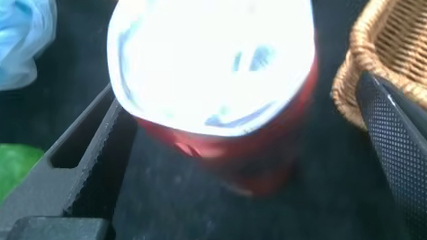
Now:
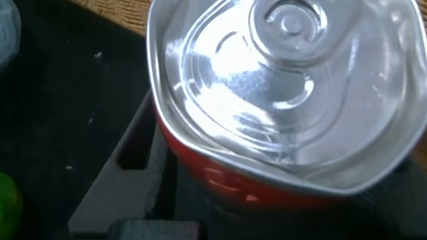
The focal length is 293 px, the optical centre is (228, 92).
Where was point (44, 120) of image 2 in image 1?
[76, 104]
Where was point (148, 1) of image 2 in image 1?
out of view
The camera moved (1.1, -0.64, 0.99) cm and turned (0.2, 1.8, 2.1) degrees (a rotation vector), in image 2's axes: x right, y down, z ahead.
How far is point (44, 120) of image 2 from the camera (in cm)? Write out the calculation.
Match in image 1: (76, 104)
Lens distortion: small
Without the rotation = (76, 104) rotated by (-0.2, -1.8, -2.1) degrees = (65, 111)
Shift in x = 65 - 44 = 21 px
Pixels from centre = 65 - 228 = -163 px
Depth = (focal length * move right - pixels from centre * move ahead) / shift = (293 * 1.1 - (-163) * 0.99) / 21 = (322.3 - (-161.37)) / 21 = 483.67 / 21 = 23.0 cm
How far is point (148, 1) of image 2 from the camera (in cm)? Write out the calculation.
Match in image 1: out of view, so can't triangulate
Depth ≈ 17.0 cm
